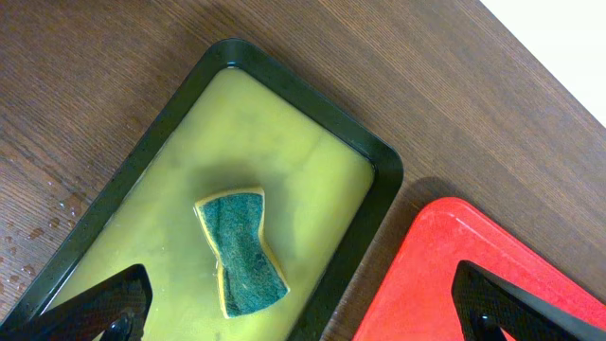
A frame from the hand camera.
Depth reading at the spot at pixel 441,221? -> The depth is 320 mm.
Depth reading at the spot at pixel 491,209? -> The depth is 343 mm.
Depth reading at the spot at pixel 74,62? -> The depth is 238 mm.
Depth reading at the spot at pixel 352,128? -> The depth is 266 mm.
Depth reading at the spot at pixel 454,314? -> The depth is 318 mm.
